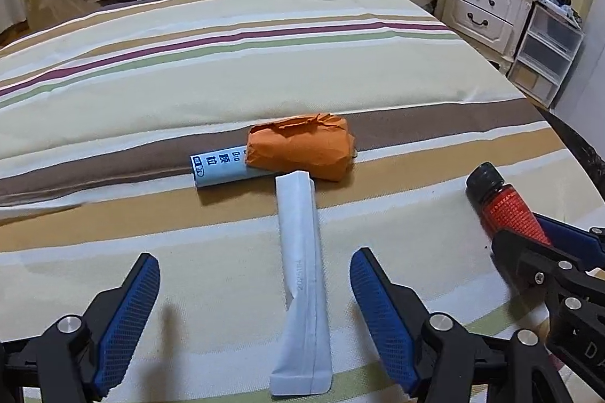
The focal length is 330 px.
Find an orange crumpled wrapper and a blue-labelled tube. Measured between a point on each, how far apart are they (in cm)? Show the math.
Orange crumpled wrapper: pixel (300, 147), depth ~ 15.5 cm
Blue-labelled tube: pixel (217, 168), depth ~ 15.5 cm
Gap in the image plane ~ 4.1 cm
Depth gap = 15.5 - 15.5 = 0.0 cm
Distance = sqrt(gap in the image plane**2 + depth gap**2) = sqrt(4.1**2 + 0.0**2) = 4.1 cm
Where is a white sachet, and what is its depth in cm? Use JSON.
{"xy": [300, 287], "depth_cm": 11.8}
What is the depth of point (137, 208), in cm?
15.5
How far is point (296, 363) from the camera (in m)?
0.104
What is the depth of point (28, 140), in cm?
19.0
